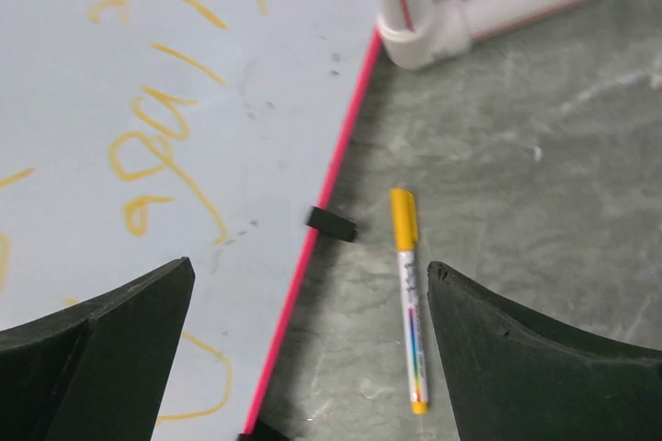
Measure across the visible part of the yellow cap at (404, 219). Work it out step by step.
Physical span ≈ 4.1 cm
Edge pixels: (401, 188), (408, 250)
Span in pixels = sqrt((408 - 401)^2 + (250 - 188)^2) = 62 px
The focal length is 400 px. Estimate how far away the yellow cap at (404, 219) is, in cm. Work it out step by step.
Depth = focal length * physical span / span in pixels = 400 * 4.1 / 62 = 26.5 cm
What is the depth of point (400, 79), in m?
0.281
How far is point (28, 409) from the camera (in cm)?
6.8
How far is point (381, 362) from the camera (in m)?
0.262
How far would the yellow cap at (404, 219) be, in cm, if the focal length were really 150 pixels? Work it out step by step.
Depth = focal length * physical span / span in pixels = 150 * 4.1 / 62 = 9.9 cm
